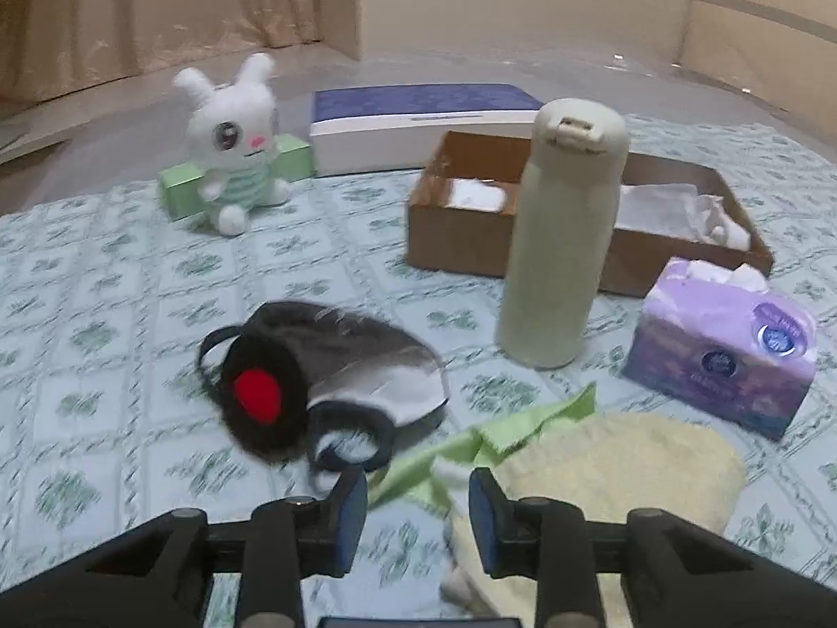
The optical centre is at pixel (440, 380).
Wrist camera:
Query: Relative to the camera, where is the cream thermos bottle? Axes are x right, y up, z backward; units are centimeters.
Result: (8.9, 8.9, -29.7)
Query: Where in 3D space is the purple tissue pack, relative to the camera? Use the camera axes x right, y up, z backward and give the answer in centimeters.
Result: (20.5, 0.0, -29.5)
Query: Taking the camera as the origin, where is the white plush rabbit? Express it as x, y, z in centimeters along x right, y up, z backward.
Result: (-18.7, 22.1, -45.8)
